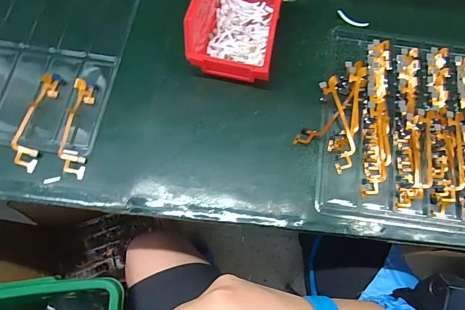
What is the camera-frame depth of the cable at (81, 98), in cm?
38.3
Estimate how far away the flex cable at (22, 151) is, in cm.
38.1
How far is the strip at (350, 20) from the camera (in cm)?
46.0
